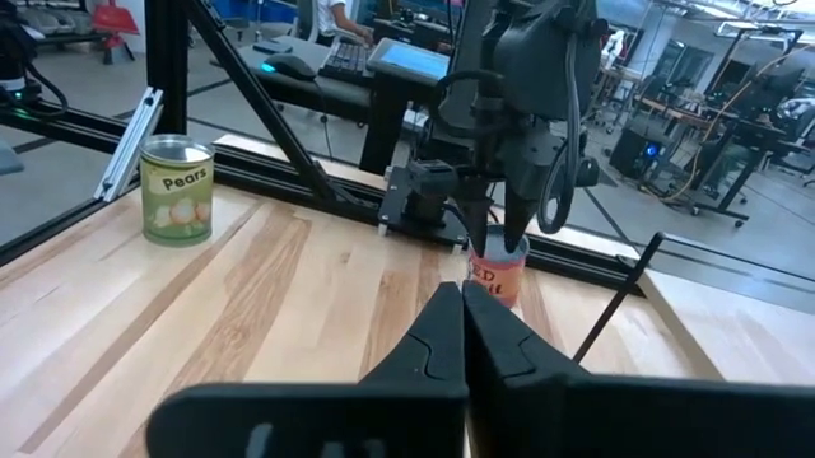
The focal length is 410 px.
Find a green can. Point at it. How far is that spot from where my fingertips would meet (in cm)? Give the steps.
Where the fingertips would meet: at (451, 300), depth ≈ 10.9 cm
Green can: at (176, 159), depth ≈ 40.2 cm
Forward = object depth - fingertip depth = 40.2 - 10.9 = 29.3 cm
Right of the fingertips ≈ -24.1 cm
Down from the fingertips ≈ -8.8 cm
Distance = sqrt(forward^2 + right^2 + down^2) = sqrt(29.3^2 + (-24.1)^2 + (-8.8)^2) = 38.9 cm
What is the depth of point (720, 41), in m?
3.963
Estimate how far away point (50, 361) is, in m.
0.297
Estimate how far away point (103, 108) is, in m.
2.622
